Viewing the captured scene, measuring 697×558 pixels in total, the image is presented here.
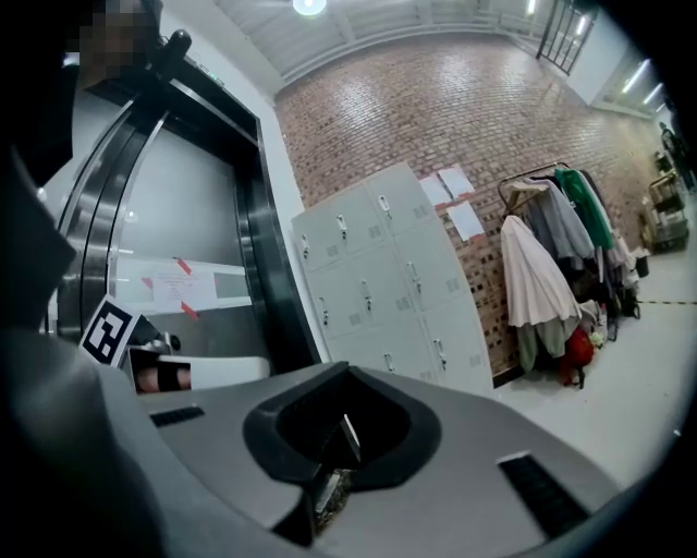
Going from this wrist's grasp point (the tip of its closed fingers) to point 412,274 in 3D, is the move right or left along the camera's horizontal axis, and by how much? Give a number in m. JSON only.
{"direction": "right", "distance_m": 0.350}

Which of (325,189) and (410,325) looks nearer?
(410,325)

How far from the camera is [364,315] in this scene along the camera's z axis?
933 millimetres

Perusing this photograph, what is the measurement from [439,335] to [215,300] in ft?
3.815

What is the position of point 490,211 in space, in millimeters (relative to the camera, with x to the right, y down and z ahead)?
(1158, -529, 1051)

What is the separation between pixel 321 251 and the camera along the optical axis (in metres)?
1.047

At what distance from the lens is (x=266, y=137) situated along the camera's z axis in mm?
1444

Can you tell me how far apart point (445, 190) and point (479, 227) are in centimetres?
41.3

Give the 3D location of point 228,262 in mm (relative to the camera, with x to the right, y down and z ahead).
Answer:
(-689, -83, 815)

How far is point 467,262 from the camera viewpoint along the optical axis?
1109 mm

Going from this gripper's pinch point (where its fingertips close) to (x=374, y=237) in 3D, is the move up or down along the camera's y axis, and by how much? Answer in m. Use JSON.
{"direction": "up", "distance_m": 0.284}

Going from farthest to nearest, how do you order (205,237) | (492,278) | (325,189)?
(325,189)
(492,278)
(205,237)

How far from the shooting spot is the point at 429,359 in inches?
31.51

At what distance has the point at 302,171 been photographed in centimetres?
165.6

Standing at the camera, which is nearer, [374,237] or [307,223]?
[374,237]

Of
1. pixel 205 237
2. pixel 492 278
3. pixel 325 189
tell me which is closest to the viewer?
pixel 205 237

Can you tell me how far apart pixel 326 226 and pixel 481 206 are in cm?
126.3

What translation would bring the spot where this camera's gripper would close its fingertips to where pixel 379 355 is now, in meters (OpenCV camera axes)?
(0.183, 0.406, 0.784)

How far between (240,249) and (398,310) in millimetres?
1025

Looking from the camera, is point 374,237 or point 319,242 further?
point 319,242

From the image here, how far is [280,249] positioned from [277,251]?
0.024 m

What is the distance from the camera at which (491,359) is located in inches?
39.25

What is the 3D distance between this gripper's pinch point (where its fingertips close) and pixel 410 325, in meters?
0.842

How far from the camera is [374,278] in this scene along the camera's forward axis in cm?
92.7

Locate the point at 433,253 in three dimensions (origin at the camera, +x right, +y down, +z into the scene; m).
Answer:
(0.458, -0.125, 0.826)

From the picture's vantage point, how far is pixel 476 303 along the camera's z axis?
3.519ft

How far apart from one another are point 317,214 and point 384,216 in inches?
18.06
